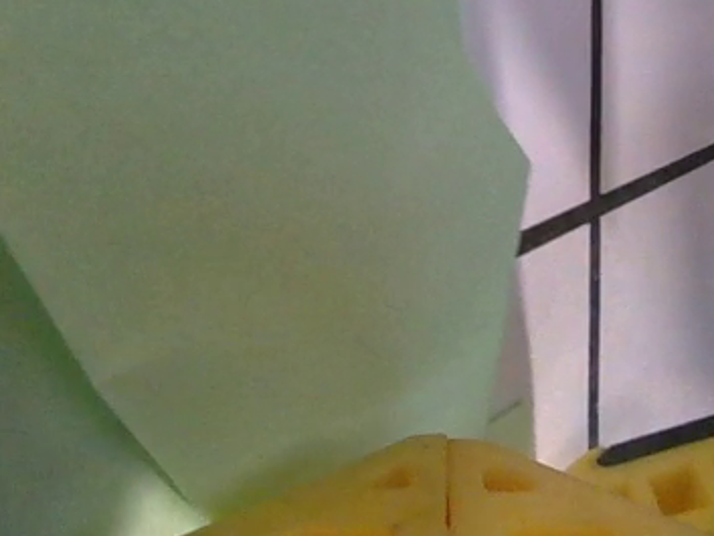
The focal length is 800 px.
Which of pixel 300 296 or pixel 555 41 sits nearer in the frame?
pixel 300 296

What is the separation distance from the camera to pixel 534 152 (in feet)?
0.393

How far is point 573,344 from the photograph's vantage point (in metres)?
0.140

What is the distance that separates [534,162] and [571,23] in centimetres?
2.3

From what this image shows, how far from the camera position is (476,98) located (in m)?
0.106

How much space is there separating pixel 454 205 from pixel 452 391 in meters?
0.026

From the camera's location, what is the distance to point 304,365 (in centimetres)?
9.1

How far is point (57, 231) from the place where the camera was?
6.9 cm

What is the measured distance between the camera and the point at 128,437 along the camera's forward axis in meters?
0.079

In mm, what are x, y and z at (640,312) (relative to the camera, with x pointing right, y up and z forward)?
(57, -9, 157)

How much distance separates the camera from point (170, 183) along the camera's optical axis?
74mm

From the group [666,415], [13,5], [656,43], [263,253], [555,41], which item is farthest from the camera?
[666,415]

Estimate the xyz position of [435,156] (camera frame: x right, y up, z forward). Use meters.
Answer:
(0.010, 0.015, 0.103)

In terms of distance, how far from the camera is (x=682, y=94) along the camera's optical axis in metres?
0.155

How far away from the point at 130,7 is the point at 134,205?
0.057 feet

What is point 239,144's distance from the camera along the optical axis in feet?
0.260

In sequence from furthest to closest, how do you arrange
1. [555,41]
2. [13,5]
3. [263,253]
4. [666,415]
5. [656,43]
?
[666,415] > [656,43] > [555,41] > [263,253] > [13,5]

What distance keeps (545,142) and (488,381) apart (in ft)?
0.123

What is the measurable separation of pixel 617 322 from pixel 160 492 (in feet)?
0.321

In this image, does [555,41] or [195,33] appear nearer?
[195,33]

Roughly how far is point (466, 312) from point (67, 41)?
0.066 m

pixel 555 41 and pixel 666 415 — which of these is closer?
pixel 555 41

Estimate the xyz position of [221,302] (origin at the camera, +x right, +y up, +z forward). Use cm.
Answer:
(-1.3, -0.3, 8.0)
